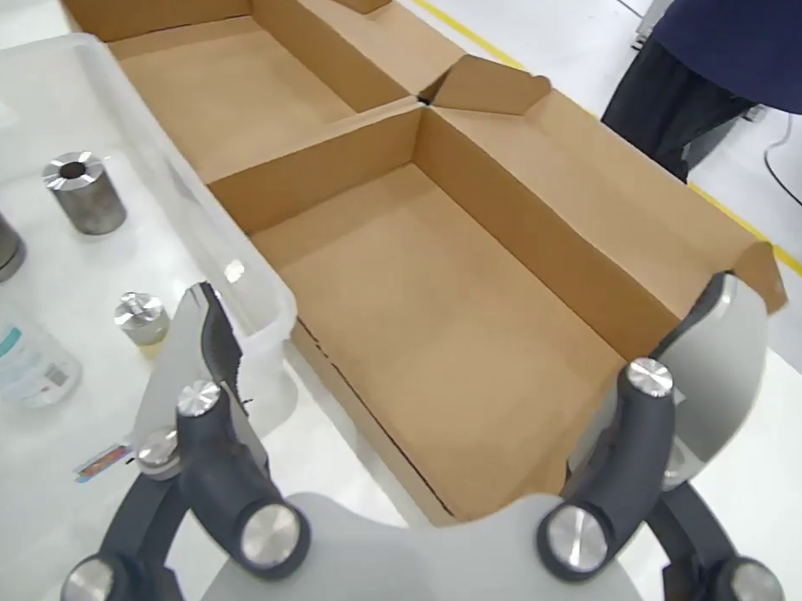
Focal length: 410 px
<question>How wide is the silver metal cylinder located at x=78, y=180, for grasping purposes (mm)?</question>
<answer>Around 36 mm</answer>
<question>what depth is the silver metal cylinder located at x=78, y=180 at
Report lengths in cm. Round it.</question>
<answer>Around 28 cm</answer>
